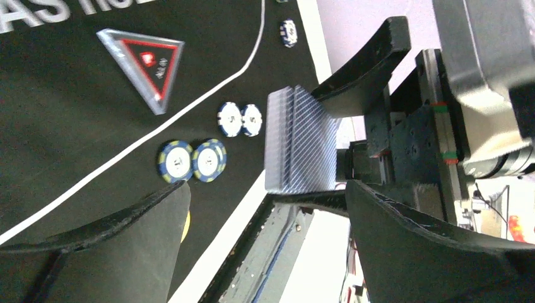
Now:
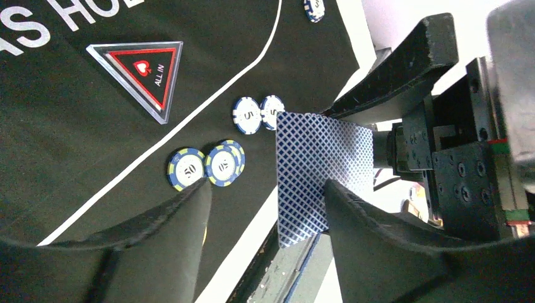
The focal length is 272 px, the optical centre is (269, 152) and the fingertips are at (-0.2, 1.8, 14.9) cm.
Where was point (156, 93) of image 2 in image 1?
[157, 84]
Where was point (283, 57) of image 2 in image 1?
[262, 73]
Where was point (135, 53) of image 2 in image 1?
[143, 45]
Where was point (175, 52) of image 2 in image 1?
[176, 50]
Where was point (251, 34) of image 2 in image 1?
[237, 47]
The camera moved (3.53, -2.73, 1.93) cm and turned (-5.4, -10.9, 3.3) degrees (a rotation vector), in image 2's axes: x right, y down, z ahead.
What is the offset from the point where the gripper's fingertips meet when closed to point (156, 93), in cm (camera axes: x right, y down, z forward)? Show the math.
In image 1: (157, 84)
Lens distortion: small
Corrected for the turn = (157, 84) rotated by (5.4, 10.9, -3.3) degrees = (207, 66)
Parallax in x = 207 - 156 = 51 px
Pixels from centre = 207 - 269 = -62 px
Depth = (focal length * move right - pixels from centre * move ahead) / parallax = (272 * 3.53 - (-62) * 1.93) / 51 = (960.16 - (-119.66)) / 51 = 1079.82 / 51 = 21.2 cm
Right of the camera = (x - centre x) * depth / focal length = (156 - 269) * 21.2 / 272 = -8.8 cm
Down from the camera = (y - centre y) * depth / focal length = (93 - 152) * 21.2 / 272 = -4.6 cm
Offset = (right, down, depth) - fingertips = (-8.8, -4.6, 21.2) - (-0.2, 1.8, 14.9) = (-8.6, -6.4, 6.3) cm
Between the fingers? no
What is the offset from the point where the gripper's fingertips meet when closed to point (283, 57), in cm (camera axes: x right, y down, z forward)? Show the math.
In image 1: (262, 73)
Lens distortion: small
Corrected for the turn = (262, 73) rotated by (5.4, 10.9, -3.3) degrees = (309, 42)
Parallax in x = 309 - 283 = 26 px
Pixels from centre = 309 - 269 = 40 px
Depth = (focal length * move right - pixels from centre * move ahead) / parallax = (272 * 3.53 - 40 * 1.93) / 26 = (960.16 - 77.2) / 26 = 882.96 / 26 = 34.0 cm
Right of the camera = (x - centre x) * depth / focal length = (283 - 269) * 34.0 / 272 = 1.8 cm
Down from the camera = (y - centre y) * depth / focal length = (57 - 152) * 34.0 / 272 = -11.9 cm
Offset = (right, down, depth) - fingertips = (1.8, -11.9, 34.0) - (-0.2, 1.8, 14.9) = (2.0, -13.7, 19.1) cm
Between the fingers? no
